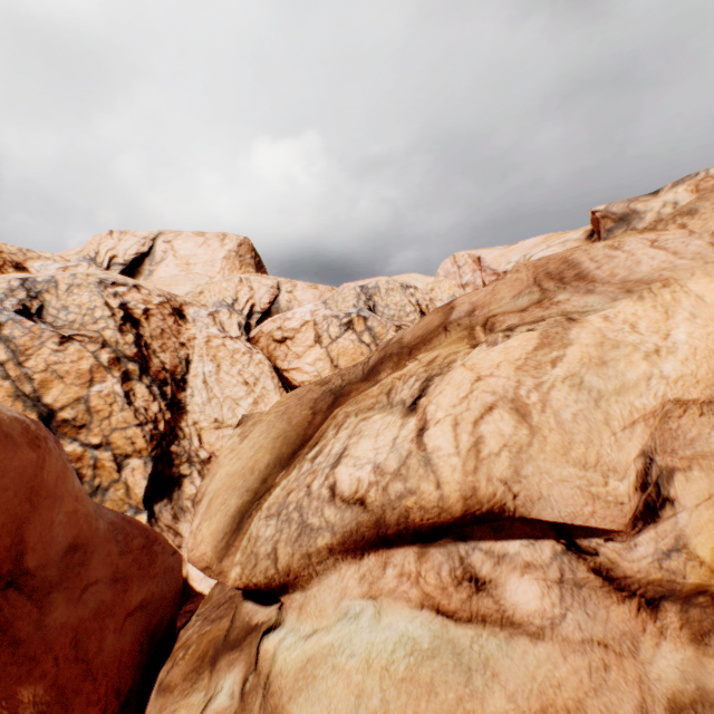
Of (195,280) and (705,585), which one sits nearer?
(705,585)

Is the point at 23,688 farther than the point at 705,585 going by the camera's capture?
Yes

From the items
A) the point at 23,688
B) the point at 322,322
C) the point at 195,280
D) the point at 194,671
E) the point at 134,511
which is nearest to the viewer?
the point at 23,688

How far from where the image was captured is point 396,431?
5273 millimetres

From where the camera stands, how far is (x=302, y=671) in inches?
191

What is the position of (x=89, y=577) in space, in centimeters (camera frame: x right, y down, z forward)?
(-532, 439, 711)

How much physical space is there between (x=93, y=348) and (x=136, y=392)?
3944 mm

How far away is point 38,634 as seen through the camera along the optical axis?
557 cm

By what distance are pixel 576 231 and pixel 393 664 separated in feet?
157

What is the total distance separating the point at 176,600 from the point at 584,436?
1096 centimetres

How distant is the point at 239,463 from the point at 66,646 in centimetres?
380

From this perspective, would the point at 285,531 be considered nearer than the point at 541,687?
No

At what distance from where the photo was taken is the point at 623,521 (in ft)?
13.5

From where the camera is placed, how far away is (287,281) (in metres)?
43.1

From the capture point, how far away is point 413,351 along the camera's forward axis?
862 cm

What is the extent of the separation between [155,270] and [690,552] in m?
74.8

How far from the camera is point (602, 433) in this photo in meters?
4.15

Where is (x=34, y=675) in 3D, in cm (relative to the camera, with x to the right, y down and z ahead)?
(-472, 466, 522)

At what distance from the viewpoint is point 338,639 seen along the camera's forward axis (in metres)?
4.92

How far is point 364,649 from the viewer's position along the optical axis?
467 centimetres

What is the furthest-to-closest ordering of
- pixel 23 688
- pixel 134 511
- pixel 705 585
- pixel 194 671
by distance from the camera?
pixel 134 511
pixel 194 671
pixel 23 688
pixel 705 585

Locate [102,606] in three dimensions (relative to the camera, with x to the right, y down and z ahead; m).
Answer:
(-5.01, 4.90, 7.02)

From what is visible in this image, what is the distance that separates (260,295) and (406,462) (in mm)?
37705
